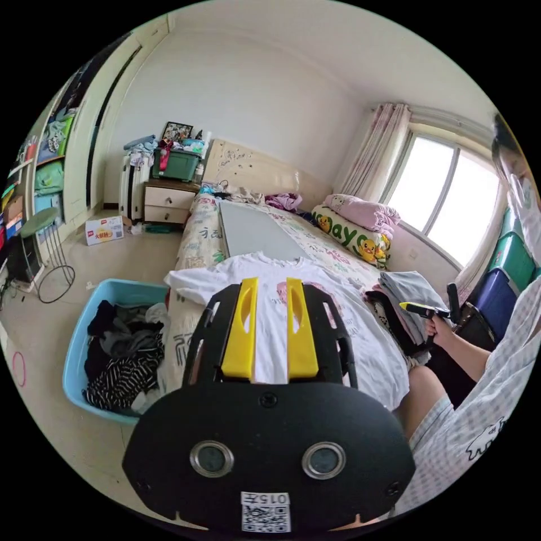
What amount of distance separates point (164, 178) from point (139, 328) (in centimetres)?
176.3

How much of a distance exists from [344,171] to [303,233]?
6.608ft

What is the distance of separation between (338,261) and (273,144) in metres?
2.057

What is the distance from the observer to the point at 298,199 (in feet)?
7.030

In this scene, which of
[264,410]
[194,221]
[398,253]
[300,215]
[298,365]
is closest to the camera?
[264,410]

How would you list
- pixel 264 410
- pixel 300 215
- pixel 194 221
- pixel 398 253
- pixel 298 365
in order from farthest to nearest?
1. pixel 300 215
2. pixel 398 253
3. pixel 194 221
4. pixel 298 365
5. pixel 264 410

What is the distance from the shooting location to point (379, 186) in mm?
1797

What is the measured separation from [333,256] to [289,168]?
6.109 ft

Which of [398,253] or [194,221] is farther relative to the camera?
[398,253]

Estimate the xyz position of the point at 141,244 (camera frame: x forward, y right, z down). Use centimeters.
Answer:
(127.4, -132.7, -31.9)

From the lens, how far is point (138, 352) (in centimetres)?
45.2

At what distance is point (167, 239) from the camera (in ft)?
4.881

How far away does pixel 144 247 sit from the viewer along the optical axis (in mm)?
1260

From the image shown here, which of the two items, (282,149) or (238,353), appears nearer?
(238,353)

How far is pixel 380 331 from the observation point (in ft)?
1.822

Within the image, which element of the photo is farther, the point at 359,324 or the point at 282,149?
the point at 282,149

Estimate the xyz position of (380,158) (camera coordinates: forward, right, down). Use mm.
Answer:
(1631, 1620, -1740)

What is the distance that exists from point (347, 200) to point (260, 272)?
1637mm

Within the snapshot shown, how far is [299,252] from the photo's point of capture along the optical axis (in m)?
0.933

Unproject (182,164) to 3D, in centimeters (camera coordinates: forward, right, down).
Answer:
(138.2, -102.2, -126.9)

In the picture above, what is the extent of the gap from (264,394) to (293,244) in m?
1.014

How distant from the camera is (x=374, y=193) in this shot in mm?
1857

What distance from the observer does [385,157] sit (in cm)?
156.7
